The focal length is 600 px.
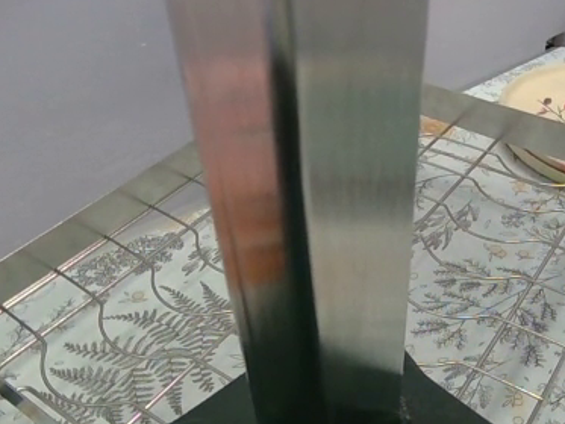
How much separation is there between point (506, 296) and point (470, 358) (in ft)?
0.206

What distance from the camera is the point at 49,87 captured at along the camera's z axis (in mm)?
417

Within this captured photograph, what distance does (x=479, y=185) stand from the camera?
0.491m

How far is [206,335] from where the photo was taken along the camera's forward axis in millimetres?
387

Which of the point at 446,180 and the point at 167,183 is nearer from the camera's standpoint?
the point at 167,183

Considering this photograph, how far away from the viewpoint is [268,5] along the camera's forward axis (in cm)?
4.9

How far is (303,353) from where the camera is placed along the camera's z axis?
0.067 metres

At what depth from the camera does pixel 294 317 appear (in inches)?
2.56

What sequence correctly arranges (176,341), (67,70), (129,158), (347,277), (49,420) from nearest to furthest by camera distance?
(347,277), (49,420), (176,341), (67,70), (129,158)

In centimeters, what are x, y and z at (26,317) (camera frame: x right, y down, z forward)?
(-17.1, 7.1, 41.2)

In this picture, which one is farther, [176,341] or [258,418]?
[176,341]

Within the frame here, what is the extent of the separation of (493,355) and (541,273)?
8.8 centimetres

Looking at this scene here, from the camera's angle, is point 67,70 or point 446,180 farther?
point 446,180

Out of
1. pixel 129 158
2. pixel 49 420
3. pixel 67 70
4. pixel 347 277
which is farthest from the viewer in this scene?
pixel 129 158

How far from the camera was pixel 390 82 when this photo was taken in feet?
0.184

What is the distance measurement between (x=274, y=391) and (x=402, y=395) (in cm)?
2.6

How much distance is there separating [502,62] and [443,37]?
0.120 m

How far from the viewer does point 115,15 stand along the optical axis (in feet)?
1.383

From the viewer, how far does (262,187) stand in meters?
0.058

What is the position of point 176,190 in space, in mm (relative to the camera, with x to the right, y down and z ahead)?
(-74, -15, 433)

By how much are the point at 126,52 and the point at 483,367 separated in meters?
0.321

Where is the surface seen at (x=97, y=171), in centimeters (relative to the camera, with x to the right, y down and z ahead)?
(-13.6, -2.9, 46.3)

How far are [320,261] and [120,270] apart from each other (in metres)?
0.399
